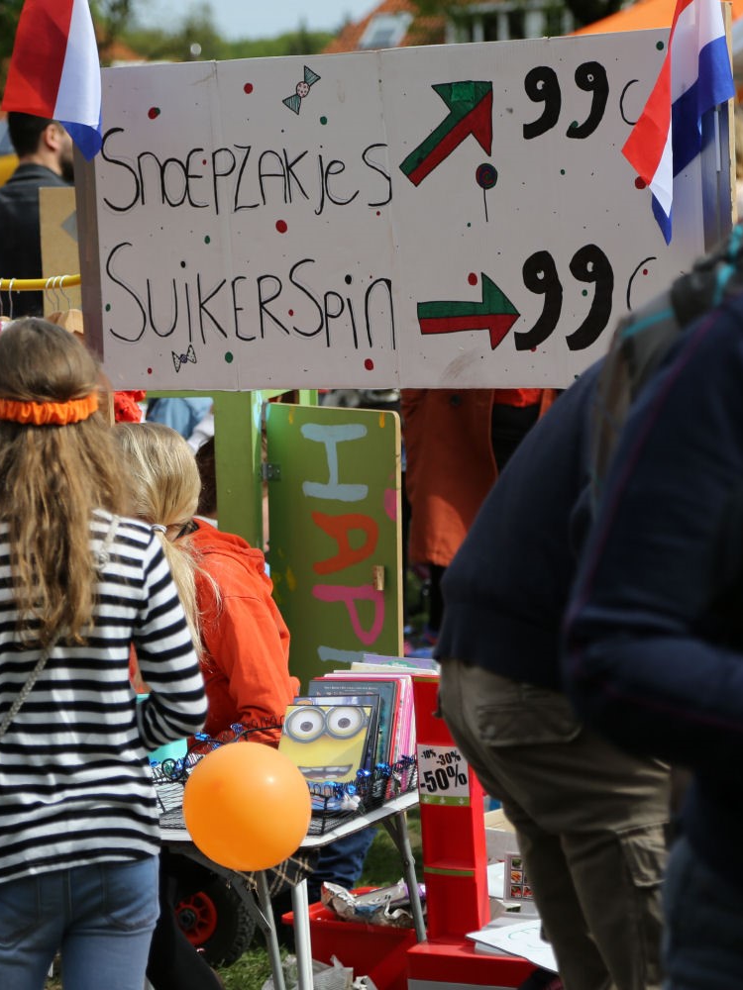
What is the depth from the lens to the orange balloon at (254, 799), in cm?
629.3
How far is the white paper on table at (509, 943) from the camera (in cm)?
678.1
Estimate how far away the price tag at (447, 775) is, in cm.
721.1
